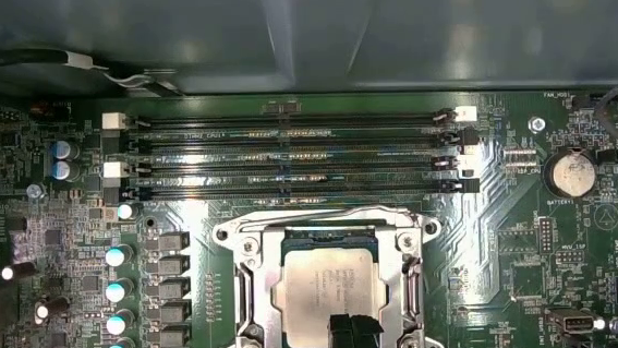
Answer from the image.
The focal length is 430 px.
### How much jaw opening does the round coin battery near [575, 169] require?
1: 2.4 centimetres
2: 1.1 centimetres
3: 5.2 centimetres
1

### What is the depth value of the silvery metal bracket near [264, 288]?
1: 1.8 centimetres
2: 8.5 centimetres
3: 18.7 centimetres
4: 3.9 centimetres
3

